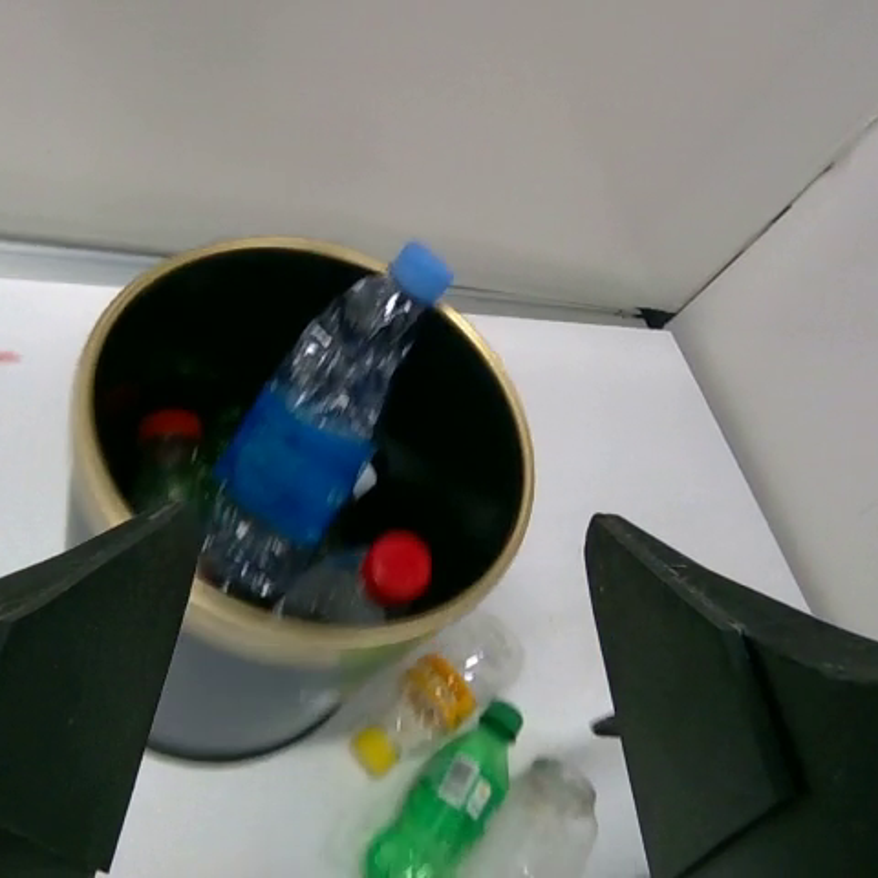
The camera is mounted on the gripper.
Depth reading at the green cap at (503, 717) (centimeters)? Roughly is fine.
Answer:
Approximately 54 centimetres
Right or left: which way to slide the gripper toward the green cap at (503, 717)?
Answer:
Right
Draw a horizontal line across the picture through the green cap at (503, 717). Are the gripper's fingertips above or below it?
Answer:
Above
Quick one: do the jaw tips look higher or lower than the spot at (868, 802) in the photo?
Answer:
Higher
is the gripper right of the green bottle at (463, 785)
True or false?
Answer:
False
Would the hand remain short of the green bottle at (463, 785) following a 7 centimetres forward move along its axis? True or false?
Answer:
False
